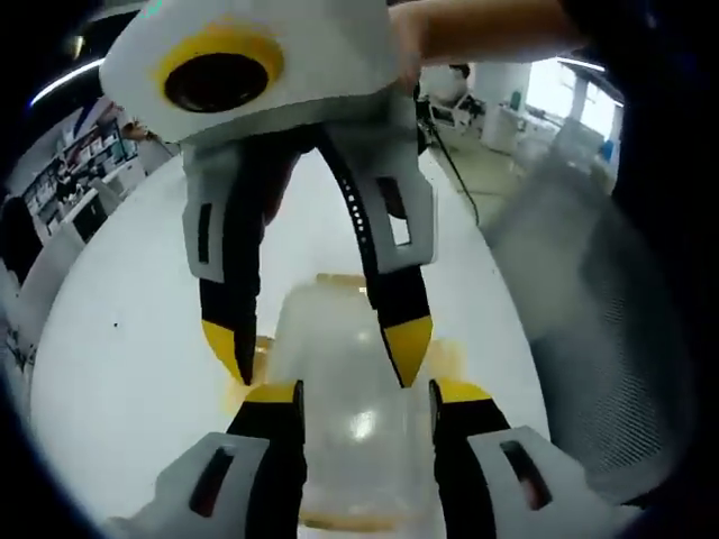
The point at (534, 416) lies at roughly 6 inches from the camera.
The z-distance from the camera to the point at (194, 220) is 3 inches.
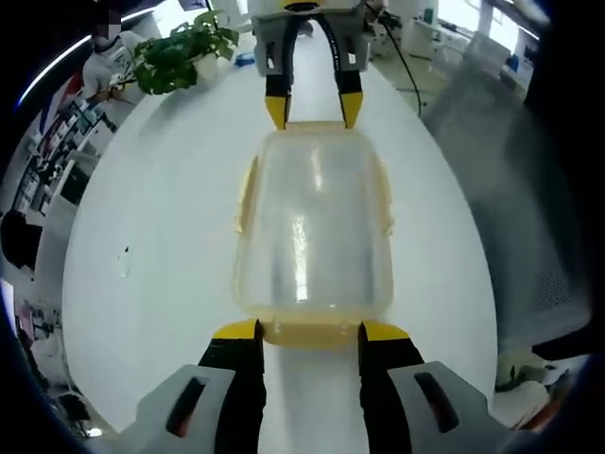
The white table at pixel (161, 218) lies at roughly 11 inches from the camera.
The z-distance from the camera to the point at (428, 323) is 7 inches.
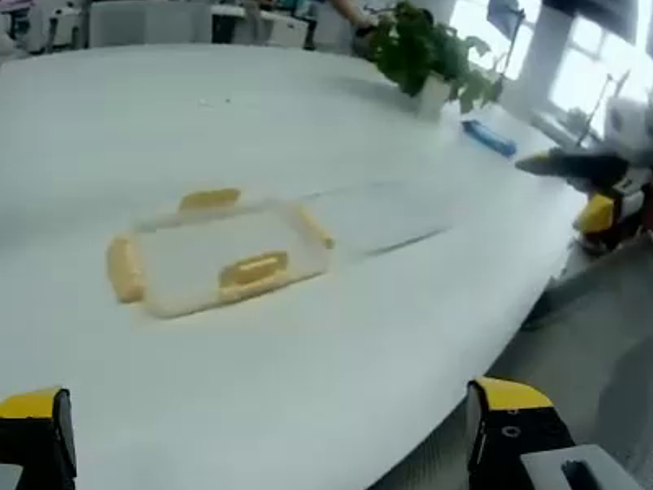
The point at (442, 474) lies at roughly 8 inches from the camera.
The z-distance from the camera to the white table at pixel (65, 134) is 14 inches.
